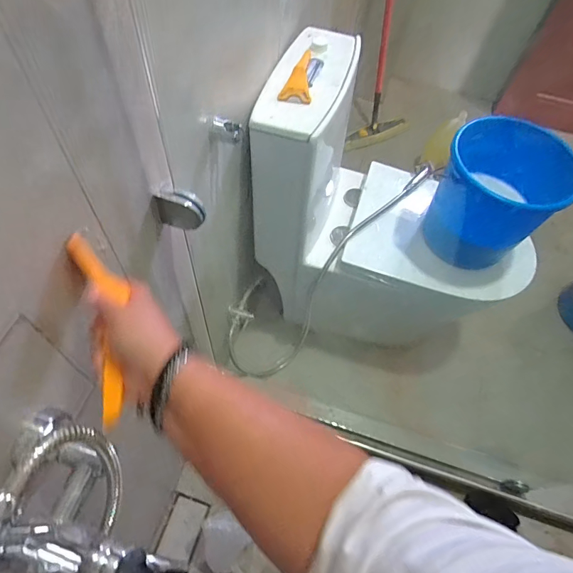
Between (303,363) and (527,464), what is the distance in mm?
696

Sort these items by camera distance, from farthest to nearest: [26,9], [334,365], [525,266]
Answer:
[334,365] > [525,266] > [26,9]

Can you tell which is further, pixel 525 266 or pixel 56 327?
pixel 525 266

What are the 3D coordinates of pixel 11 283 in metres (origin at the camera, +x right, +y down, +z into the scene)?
(-0.209, -0.002, 0.305)

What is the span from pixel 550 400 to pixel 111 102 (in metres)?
1.35

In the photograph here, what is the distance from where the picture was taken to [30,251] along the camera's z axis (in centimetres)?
31.3

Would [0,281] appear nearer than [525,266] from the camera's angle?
Yes

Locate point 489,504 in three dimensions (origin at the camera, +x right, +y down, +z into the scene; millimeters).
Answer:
(539, 578, 1069)

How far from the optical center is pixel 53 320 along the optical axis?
0.37m

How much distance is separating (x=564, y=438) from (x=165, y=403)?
3.890ft

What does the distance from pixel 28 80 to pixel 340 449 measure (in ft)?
1.09

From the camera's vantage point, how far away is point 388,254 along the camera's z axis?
0.98 meters

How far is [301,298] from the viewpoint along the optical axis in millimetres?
1107

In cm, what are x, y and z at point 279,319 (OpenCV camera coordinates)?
(-2.4, 10.6, 129.5)

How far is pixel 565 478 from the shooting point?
107.8 centimetres

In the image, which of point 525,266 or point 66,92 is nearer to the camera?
point 66,92

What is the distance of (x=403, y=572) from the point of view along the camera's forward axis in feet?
0.69

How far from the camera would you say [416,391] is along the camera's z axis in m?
1.26

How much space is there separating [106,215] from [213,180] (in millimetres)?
293

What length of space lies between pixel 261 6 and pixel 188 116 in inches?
10.72

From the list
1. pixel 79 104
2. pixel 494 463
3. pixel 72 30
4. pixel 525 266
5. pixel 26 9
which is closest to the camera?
pixel 26 9

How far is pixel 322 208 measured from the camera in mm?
1049

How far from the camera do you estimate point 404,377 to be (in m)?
1.25
